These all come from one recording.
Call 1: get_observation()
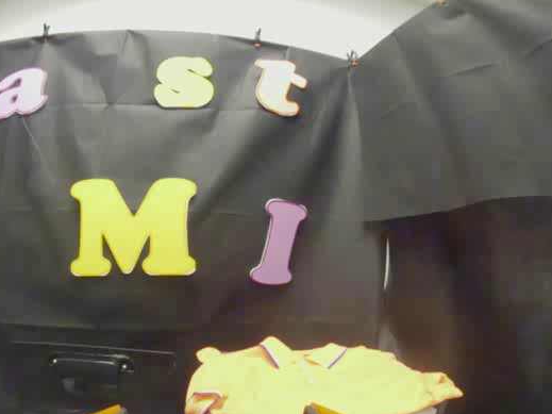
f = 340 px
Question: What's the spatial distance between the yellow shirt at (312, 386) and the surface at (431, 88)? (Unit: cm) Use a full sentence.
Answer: The distance separating the yellow shirt at (312, 386) and the surface at (431, 88) is roughly 87.2 cm.

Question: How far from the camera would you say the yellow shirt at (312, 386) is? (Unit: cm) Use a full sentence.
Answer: From where the picture was taken, the yellow shirt at (312, 386) is about 44.6 cm away.

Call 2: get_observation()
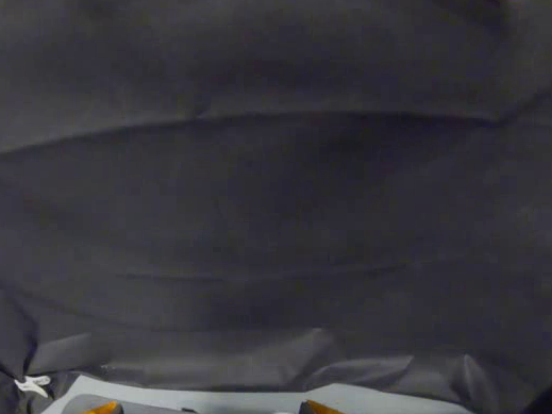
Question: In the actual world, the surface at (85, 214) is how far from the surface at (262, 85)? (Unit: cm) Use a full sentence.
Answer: As the crow flies, the surface at (85, 214) to the surface at (262, 85) is 28.8 cm.

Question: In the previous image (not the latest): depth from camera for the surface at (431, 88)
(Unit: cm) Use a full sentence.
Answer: The distance between the lens and the surface at (431, 88) is 82.0 cm.

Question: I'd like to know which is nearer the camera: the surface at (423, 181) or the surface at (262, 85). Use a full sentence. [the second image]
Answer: In the depth comparison of the surface at (423, 181) and the surface at (262, 85), the closer one is the surface at (262, 85).

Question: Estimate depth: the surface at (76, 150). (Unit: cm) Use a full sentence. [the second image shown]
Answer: In camera coordinates, the surface at (76, 150) has a depth of 31.8 cm.

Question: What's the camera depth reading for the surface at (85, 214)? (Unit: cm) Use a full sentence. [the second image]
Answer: Measured from the camera, the surface at (85, 214) is 39.4 cm away.

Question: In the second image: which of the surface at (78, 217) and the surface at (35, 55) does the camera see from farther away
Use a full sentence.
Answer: Of the surface at (78, 217) and the surface at (35, 55), the one sitting further away is the surface at (78, 217).

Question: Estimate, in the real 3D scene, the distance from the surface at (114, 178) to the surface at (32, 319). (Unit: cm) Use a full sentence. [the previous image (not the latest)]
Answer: The actual distance between the surface at (114, 178) and the surface at (32, 319) is close to 53.9 cm.

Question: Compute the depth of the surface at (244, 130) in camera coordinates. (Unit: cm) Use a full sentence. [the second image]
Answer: Looking through the camera, the surface at (244, 130) is about 32.0 cm away.

